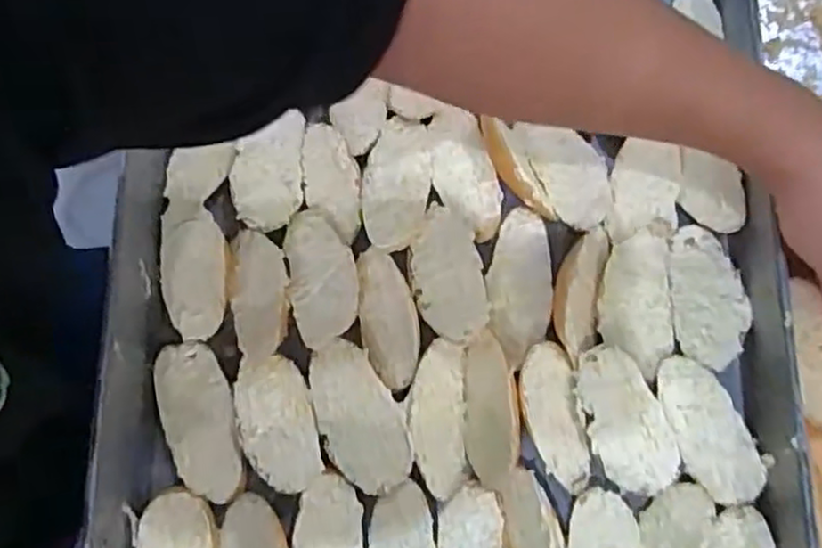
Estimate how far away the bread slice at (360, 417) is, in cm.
40.0
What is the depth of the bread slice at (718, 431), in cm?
40.2
